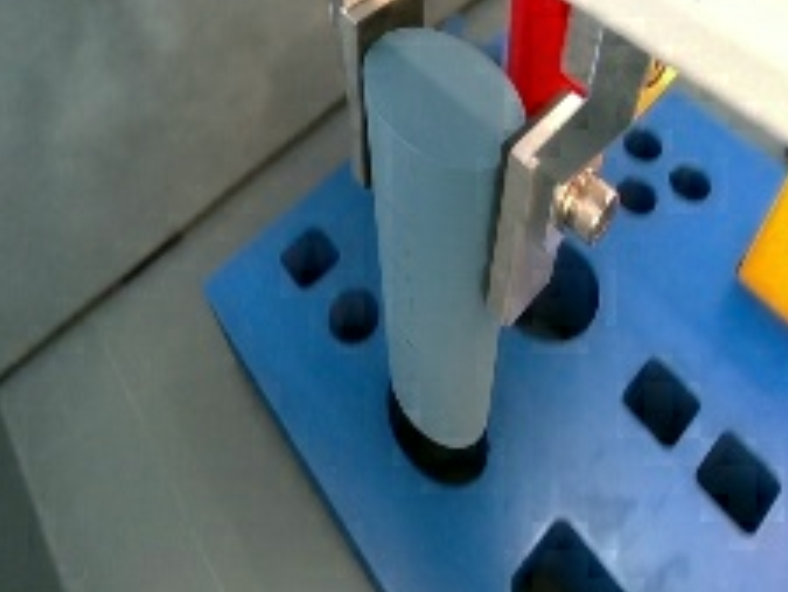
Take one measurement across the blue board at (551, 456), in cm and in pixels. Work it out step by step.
Physical size ≈ 17.6 cm
Edge pixels: (369, 566), (777, 321)
Apparent size = √((777 − 369)² + (566 − 321)²) = 476 px
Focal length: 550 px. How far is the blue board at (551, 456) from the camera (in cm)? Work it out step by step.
Depth = focal length × physical size ÷ apparent size = 550 × 17.6 ÷ 476 = 20.3 cm
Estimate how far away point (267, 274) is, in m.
0.245
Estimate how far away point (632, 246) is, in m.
0.239
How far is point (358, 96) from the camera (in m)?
0.145
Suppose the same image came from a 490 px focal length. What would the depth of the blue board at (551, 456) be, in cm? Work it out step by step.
Depth = focal length × physical size ÷ apparent size = 490 × 17.6 ÷ 476 = 18.1 cm
